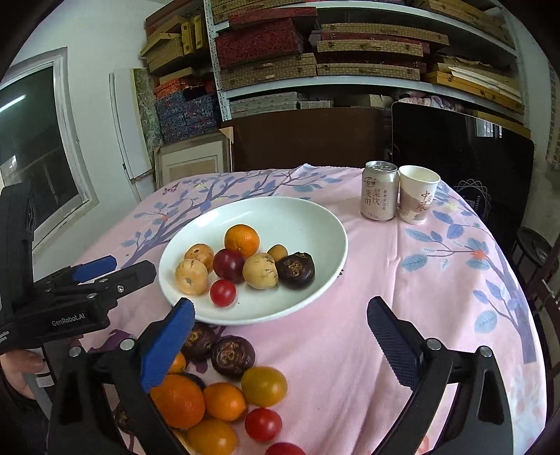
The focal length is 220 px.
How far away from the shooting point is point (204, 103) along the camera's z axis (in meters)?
1.12

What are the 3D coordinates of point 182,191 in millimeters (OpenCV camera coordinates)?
(-283, -134, 562)

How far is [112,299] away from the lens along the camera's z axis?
0.10m

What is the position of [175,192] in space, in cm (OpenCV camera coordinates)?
(-31.2, -13.6, 57.4)

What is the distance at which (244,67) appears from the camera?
34.14 inches

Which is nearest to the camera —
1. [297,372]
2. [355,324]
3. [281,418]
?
[281,418]

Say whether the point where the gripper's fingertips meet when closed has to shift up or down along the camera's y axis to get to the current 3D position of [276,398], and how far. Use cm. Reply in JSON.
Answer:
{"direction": "down", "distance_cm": 8.4}

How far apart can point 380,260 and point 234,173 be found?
493 mm

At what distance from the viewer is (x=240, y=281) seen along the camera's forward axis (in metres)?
0.26

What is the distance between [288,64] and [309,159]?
530mm

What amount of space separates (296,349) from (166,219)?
0.41m

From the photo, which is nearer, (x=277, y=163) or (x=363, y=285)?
(x=363, y=285)

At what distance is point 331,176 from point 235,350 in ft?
1.45

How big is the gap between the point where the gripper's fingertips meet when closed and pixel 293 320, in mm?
98

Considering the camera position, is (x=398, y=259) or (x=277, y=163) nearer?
(x=398, y=259)

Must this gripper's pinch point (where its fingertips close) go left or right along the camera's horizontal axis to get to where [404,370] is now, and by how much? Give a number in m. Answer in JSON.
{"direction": "right", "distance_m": 0.049}

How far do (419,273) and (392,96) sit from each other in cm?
112.7

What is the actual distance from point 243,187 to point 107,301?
1.470 ft

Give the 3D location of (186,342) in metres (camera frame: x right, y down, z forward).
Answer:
(-0.093, 0.101, 0.179)

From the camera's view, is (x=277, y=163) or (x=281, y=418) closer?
(x=281, y=418)

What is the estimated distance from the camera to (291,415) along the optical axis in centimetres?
13.3

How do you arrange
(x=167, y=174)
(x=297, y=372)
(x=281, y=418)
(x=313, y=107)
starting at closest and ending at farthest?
(x=281, y=418) < (x=297, y=372) < (x=313, y=107) < (x=167, y=174)

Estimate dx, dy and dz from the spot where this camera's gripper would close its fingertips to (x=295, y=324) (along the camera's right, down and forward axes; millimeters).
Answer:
(14, 51, 80)

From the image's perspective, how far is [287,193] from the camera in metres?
0.45

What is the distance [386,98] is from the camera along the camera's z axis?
34.19 inches

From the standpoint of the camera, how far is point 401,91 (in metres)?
0.81

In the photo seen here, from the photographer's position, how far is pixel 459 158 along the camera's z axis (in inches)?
28.35
